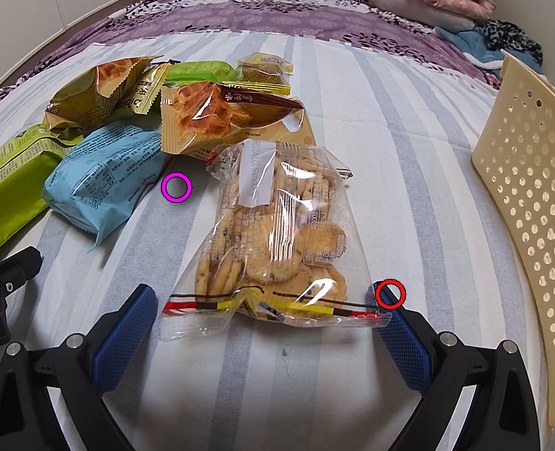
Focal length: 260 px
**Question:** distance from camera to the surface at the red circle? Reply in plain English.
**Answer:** Roughly 3.8 in from the viewpoint.

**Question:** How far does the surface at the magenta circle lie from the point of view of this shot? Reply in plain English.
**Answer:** It's 5.7 in away.

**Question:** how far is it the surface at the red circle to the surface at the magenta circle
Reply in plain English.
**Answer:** Looks like 5.1 in.

